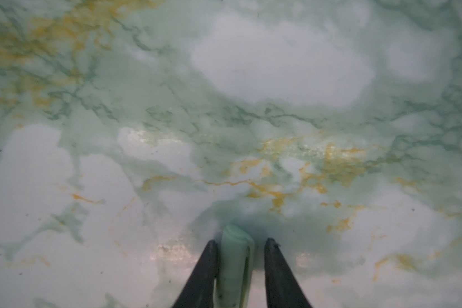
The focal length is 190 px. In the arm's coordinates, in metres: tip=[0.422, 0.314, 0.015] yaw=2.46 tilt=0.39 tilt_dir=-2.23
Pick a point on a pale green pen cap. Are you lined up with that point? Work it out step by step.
Pale green pen cap: at (237, 247)
Going straight down, the gripper lands at: (239, 249)
Gap right in the image: about 0.000 m
Gap up in the image: about 0.005 m
Image right, in the arm's axes = (cos(yaw), sin(yaw)) = (cos(2.46), sin(2.46)) = (-0.777, 0.630)
Image up, in the arm's axes = (-sin(yaw), cos(yaw)) = (-0.630, -0.777)
Move = gap right * image right + gap up * image up = 0.000 * (-0.777, 0.630) + 0.005 * (-0.630, -0.777) = (-0.003, -0.004) m
New position = tip + move = (0.422, 0.314) + (-0.003, -0.004) = (0.419, 0.310) m
Distance to move = sqrt((-0.003)^2 + (-0.004)^2) = 0.005 m
Lined up (within 0.02 m)? 0.005 < 0.02, so yes
